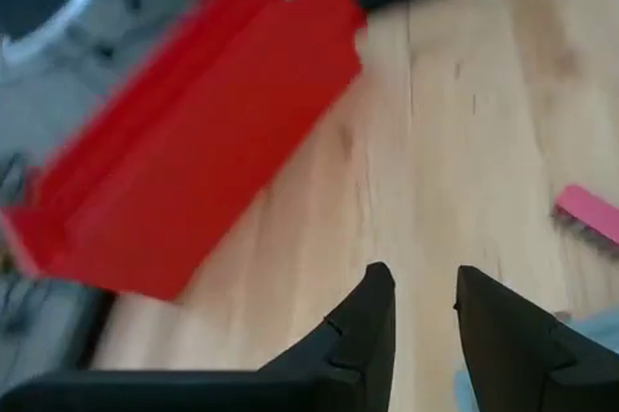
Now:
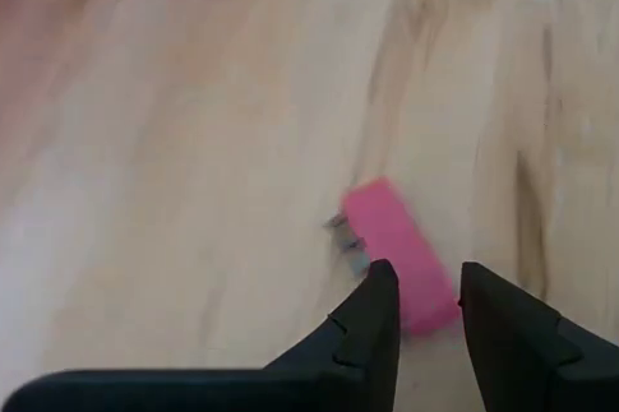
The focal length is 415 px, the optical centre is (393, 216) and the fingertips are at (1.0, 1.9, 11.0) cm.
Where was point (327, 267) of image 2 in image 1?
[557, 238]
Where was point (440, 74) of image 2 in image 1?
[574, 128]
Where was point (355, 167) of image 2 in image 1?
[549, 181]
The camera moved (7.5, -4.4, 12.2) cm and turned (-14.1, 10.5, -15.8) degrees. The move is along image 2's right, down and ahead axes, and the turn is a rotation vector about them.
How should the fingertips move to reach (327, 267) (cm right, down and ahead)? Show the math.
Match in image 1: (557, 238)
Lens distortion: small
With the camera's turn undone = (557, 238) rotated by (14.1, -10.5, 15.8) degrees = (478, 169)
Shift in x = 478 - 327 = 151 px
Pixels from centre = 478 - 393 = 85 px
Depth = (focal length * move right - pixels from centre * move ahead) / shift = (415 * 7.5 - 85 * 12.2) / 151 = (3112.5 - 1037) / 151 = 2075.5 / 151 = 13.7 cm
Right of the camera = (x - centre x) * depth / focal length = (327 - 393) * 13.7 / 415 = -2.2 cm
Down from the camera = (y - centre y) * depth / focal length = (267 - 216) * 13.7 / 415 = 1.7 cm
From the fingertips = (right, down, depth) - fingertips = (-2.2, 1.7, 13.7) - (1.0, 1.9, 11.0) = (-3.2, -0.2, 2.7) cm
Would closing now pinch that exact spot? no
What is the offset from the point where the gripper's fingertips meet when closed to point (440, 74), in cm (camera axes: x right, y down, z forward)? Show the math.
Match in image 1: (574, 128)
Lens distortion: small
With the camera's turn undone = (574, 128) rotated by (14.1, -10.5, 15.8) degrees = (530, 69)
Shift in x = 530 - 440 = 90 px
Pixels from centre = 530 - 393 = 137 px
Depth = (focal length * move right - pixels from centre * move ahead) / shift = (415 * 7.5 - 137 * 12.2) / 90 = (3112.5 - 1671.4) / 90 = 1441.1 / 90 = 16.0 cm
Right of the camera = (x - centre x) * depth / focal length = (440 - 393) * 16.0 / 415 = 1.8 cm
Down from the camera = (y - centre y) * depth / focal length = (74 - 216) * 16.0 / 415 = -5.5 cm
From the fingertips = (right, down, depth) - fingertips = (1.8, -5.5, 16.0) - (1.0, 1.9, 11.0) = (0.8, -7.4, 5.0) cm
Would closing now pinch that exact spot? no
